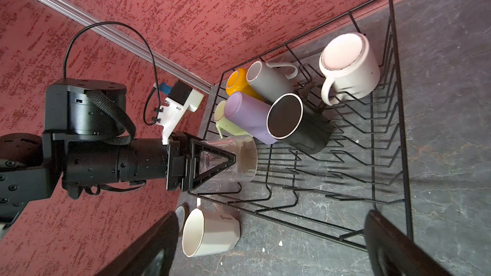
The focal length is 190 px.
A speaker who always confuses left and right asks for 'the left one' of the lilac tumbler and the white mug located at (348, 63) in this picture. Which do they actually want, the white mug located at (348, 63) or the lilac tumbler?
=> The white mug.
If a photographer sorted just the yellow cup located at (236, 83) and the black mug located at (299, 127) into near and far layers, would the black mug located at (299, 127) go in the background or the foreground?
=> The foreground.
With the gripper at the image centre, which of its sides is more likely to bump the white mug located at (348, 63), left or right?
=> Right.
Rotating the picture 90 degrees counterclockwise, which would sit farther left, the black mug located at (299, 127) or the white mug located at (348, 63)?
=> The white mug.
